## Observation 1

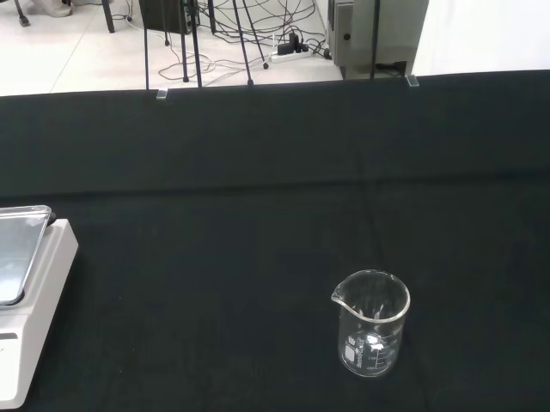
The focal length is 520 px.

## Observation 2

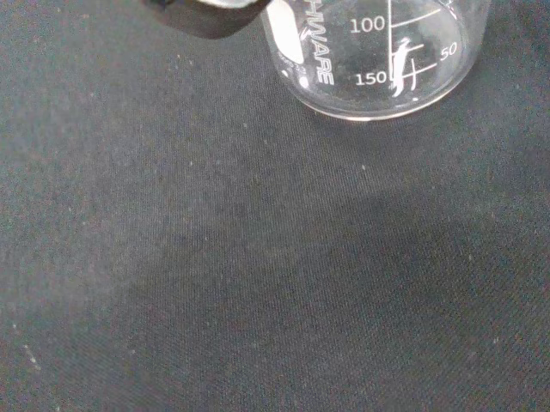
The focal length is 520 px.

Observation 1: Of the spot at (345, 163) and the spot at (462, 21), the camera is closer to the spot at (345, 163).
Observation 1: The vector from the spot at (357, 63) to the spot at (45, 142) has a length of 1.7 m.
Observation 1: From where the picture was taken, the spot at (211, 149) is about 0.9 m away.
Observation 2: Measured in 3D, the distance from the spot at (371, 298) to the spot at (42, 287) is 0.1 m.
